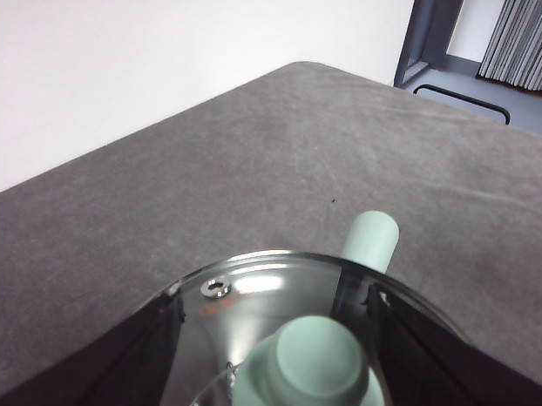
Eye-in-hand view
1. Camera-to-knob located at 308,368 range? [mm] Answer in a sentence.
From the viewpoint of this photo, the knob located at 308,368 is 111 mm away.
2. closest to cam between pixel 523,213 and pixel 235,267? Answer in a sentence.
Of pixel 235,267 and pixel 523,213, the one nearer the lens is pixel 235,267.
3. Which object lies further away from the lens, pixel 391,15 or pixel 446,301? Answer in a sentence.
Between pixel 446,301 and pixel 391,15, the one that lies farther from the camera is pixel 391,15.
